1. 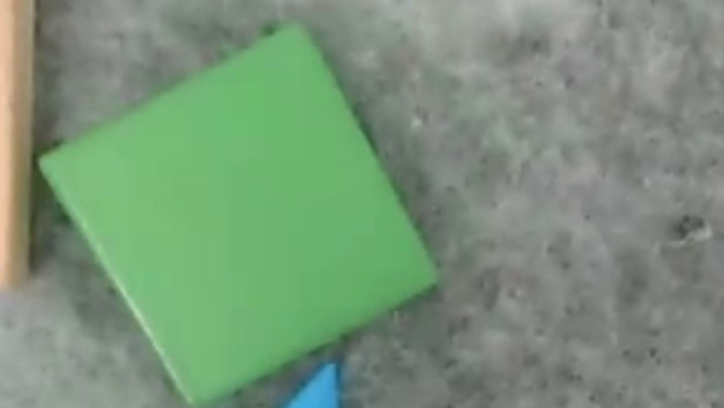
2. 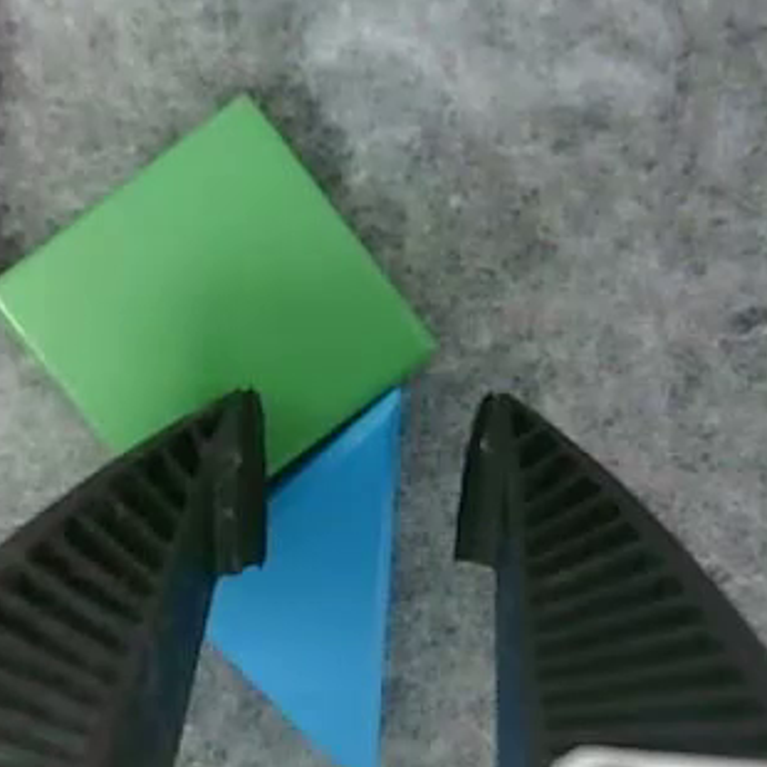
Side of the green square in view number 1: left.
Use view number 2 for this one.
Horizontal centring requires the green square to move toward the right.
